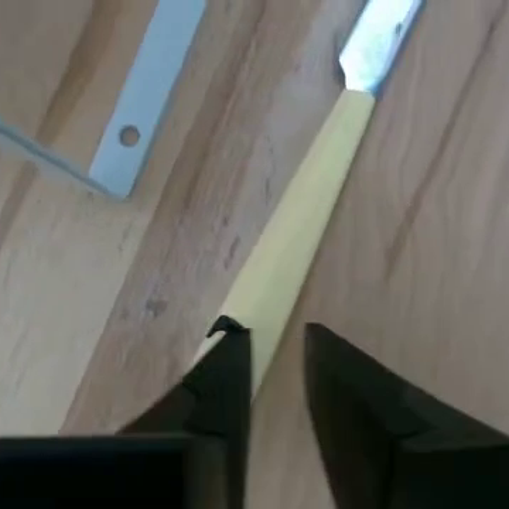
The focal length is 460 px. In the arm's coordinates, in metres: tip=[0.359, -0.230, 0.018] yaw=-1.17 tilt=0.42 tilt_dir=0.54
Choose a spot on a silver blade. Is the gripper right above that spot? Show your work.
Silver blade: pixel (386, 20)
Where the gripper would land: (273, 335)
Error right in the picture: about 0.033 m
Error up in the picture: about 0.087 m
Picture right, in the arm's axes = (cos(yaw), sin(yaw)) = (cos(-1.17), sin(-1.17)) = (0.390, -0.921)
Picture up, in the arm's axes = (-sin(yaw), cos(yaw)) = (0.921, 0.390)
Move = error right * picture right + error up * picture up = 0.033 * (0.390, -0.921) + 0.087 * (0.921, 0.390) = (0.093, 0.004) m
Target = tip + move = (0.359, -0.230) + (0.093, 0.004) = (0.452, -0.226) m
Length of the move = sqrt(0.093^2 + 0.004^2) = 0.093 m
Lined up (within 0.02 m)? 0.093 >= 0.02, so no
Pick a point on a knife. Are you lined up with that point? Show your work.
Knife: pixel (260, 301)
Where the gripper would land: (273, 335)
Error right in the picture: about -0.003 m
Error up in the picture: about 0.008 m
Picture right, in the arm's axes = (cos(yaw), sin(yaw)) = (cos(-1.17), sin(-1.17)) = (0.390, -0.921)
Picture up, in the arm's axes = (-sin(yaw), cos(yaw)) = (0.921, 0.390)
Move = error right * picture right + error up * picture up = -0.003 * (0.390, -0.921) + 0.008 * (0.921, 0.390) = (0.006, 0.006) m
Target = tip + move = (0.359, -0.230) + (0.006, 0.006) = (0.365, -0.224) m
Length of the move = sqrt(0.006^2 + 0.006^2) = 0.008 m
Lined up (within 0.02 m)? 0.008 < 0.02, so yes
